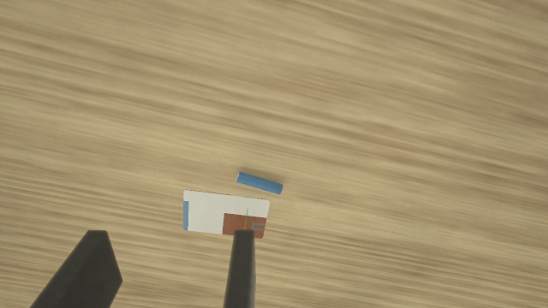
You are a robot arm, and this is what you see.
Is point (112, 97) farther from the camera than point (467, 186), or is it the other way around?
point (467, 186)
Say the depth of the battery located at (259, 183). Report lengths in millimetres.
approx. 292 mm
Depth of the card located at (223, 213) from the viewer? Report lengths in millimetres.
approx. 321 mm
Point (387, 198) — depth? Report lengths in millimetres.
approx. 314 mm
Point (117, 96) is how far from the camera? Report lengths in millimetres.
approx. 258 mm
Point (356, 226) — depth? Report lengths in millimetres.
approx. 333 mm
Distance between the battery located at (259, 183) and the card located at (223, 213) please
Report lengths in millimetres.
approx. 59 mm
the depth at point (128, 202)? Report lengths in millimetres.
approx. 314 mm
